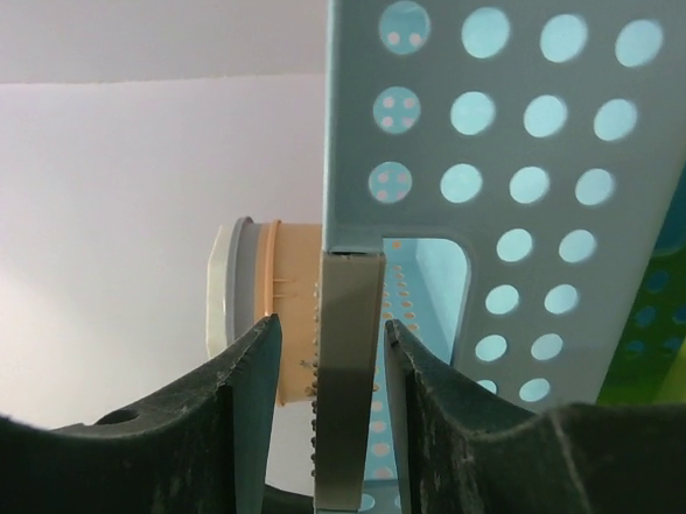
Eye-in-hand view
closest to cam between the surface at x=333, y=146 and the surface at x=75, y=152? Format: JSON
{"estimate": "surface at x=333, y=146"}

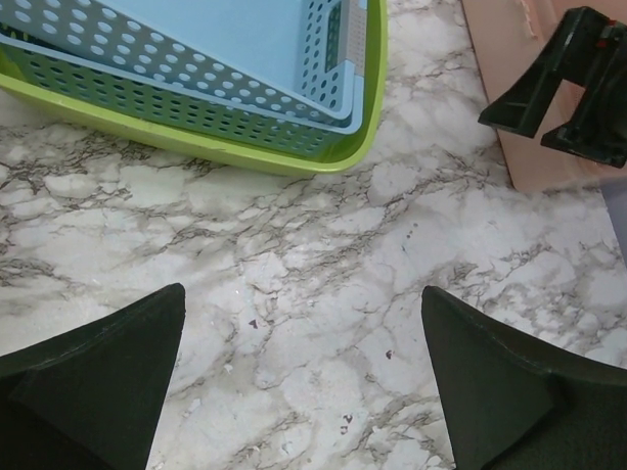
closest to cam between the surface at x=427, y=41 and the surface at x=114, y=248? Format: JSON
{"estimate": "surface at x=114, y=248"}

